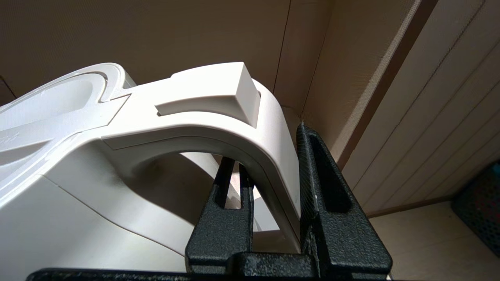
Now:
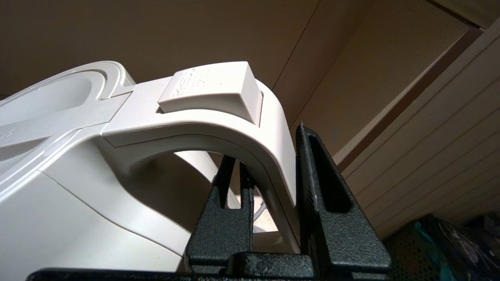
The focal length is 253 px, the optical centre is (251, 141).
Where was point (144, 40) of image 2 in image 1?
[136, 38]
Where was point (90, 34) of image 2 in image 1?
[87, 48]
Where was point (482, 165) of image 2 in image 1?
out of view
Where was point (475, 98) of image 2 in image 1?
out of view
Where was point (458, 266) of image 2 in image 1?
out of view
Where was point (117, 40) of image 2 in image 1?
[111, 46]
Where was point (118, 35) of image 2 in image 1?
[111, 40]
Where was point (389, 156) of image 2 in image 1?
[437, 95]
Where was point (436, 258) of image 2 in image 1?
out of view
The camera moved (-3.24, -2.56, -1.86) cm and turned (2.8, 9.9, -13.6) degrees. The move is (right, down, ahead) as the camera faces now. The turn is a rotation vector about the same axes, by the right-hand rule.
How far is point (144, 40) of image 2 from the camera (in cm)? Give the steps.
Same point in image 1: (136, 38)
Lens distortion: small
Corrected for the turn = (136, 38) rotated by (-2.8, -9.9, 13.6) degrees = (111, 13)
Disparity in x = 111 - 144 = -33 px
Pixels from centre = 111 - 251 = -140 px
Depth = (focal length * move right - pixels from centre * move ahead) / disparity = (253 * (-3.24) - (-140) * (-1.86)) / (-33) = (-819.72 - 260.4) / (-33) = -1080.12 / (-33) = 32.7 cm
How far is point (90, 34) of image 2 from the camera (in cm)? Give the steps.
Same point in image 1: (87, 48)
Lens distortion: small
Corrected for the turn = (87, 48) rotated by (-2.8, -9.9, 13.6) degrees = (51, 5)
Disparity in x = 51 - 90 = -39 px
Pixels from centre = 51 - 251 = -200 px
Depth = (focal length * move right - pixels from centre * move ahead) / disparity = (253 * (-3.24) - (-200) * (-1.86)) / (-39) = (-819.72 - 372) / (-39) = -1191.72 / (-39) = 30.6 cm
